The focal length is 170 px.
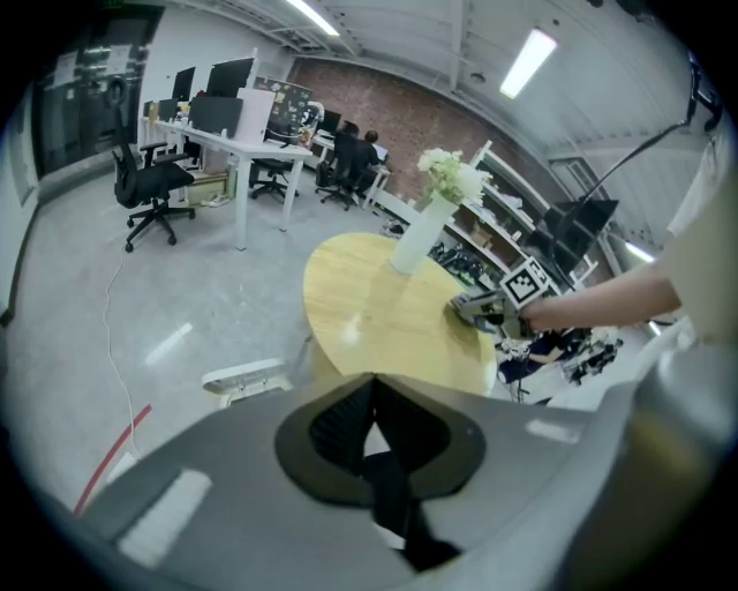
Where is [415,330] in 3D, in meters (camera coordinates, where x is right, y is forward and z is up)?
(0.100, 0.373, -0.094)

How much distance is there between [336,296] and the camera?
13.52 inches

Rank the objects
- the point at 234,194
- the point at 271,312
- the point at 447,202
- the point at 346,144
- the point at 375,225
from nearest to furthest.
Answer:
1. the point at 447,202
2. the point at 271,312
3. the point at 234,194
4. the point at 346,144
5. the point at 375,225

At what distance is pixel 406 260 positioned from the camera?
0.49m

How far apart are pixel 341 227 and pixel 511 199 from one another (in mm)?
2714

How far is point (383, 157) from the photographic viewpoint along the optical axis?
8.839 feet

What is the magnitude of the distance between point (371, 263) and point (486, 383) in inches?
16.83

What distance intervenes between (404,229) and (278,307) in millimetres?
2208

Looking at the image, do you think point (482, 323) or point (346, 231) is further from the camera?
point (346, 231)

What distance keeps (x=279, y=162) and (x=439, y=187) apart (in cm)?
208.5

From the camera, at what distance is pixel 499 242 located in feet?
9.15

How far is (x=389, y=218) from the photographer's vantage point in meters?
3.23

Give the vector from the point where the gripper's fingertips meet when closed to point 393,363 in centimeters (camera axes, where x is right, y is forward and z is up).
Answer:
(3.3, 18.2, -7.9)

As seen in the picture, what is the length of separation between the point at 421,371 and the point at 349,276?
254 mm

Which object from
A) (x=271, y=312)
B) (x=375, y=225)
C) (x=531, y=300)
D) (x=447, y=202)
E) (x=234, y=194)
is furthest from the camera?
(x=375, y=225)

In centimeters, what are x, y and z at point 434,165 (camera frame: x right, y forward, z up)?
(14.5, 33.8, 28.0)

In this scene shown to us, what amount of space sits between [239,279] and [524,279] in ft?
4.52

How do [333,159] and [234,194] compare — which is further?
[333,159]

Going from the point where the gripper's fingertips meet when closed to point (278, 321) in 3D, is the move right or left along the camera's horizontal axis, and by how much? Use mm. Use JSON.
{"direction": "left", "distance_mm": 558}

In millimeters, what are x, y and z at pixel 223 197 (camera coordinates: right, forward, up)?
(-1562, 1399, 959)

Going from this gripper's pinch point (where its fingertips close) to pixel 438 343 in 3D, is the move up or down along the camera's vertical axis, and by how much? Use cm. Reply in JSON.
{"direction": "down", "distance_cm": 7.3}

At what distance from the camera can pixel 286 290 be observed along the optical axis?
114.0 cm

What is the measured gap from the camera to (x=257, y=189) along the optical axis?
5.574 ft

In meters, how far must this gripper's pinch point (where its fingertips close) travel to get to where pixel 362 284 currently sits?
0.30

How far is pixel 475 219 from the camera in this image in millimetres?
2746

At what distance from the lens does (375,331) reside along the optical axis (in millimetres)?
324

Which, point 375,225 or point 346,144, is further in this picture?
point 375,225
